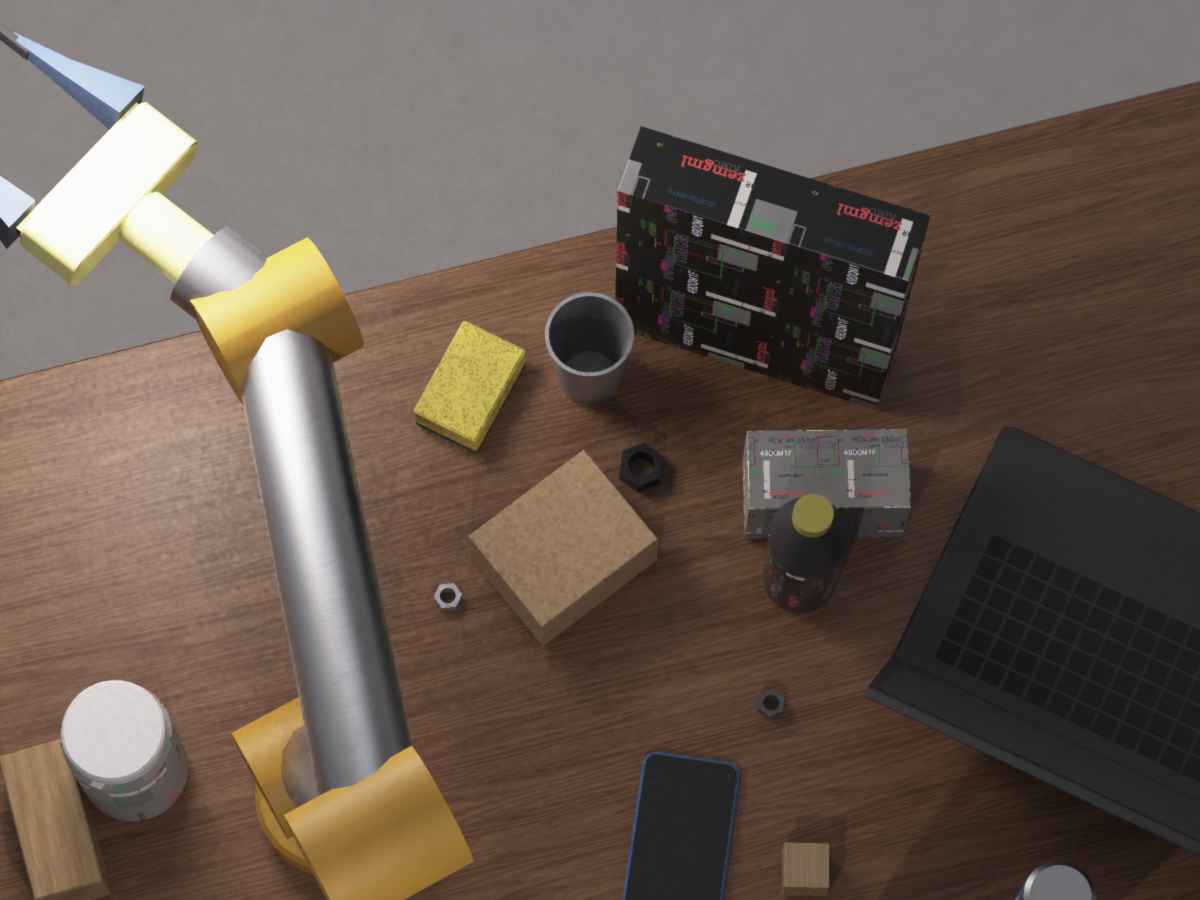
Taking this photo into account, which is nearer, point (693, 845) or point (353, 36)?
point (693, 845)

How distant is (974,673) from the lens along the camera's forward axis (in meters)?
2.680

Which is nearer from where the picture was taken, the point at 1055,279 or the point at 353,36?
the point at 1055,279

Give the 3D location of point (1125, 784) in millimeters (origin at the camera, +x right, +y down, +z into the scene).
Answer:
(390, 249, 2566)

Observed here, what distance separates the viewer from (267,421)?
2402 millimetres

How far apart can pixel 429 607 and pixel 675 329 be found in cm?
29.4

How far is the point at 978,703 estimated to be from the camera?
2.637 m

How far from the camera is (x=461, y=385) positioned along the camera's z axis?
2.730 meters

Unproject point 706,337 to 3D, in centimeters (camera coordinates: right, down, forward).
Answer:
(8.4, -8.9, 273.0)

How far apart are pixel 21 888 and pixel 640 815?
18.75 inches

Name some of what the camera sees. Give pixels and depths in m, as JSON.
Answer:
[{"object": "jar", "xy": [124, 750], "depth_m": 2.534}]

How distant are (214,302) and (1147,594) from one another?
2.557 feet

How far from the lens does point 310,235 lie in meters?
3.668

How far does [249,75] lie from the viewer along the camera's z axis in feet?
12.220

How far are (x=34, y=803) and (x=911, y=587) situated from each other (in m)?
0.698

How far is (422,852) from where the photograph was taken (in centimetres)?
224.6

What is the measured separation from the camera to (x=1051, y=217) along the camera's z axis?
2.811 metres
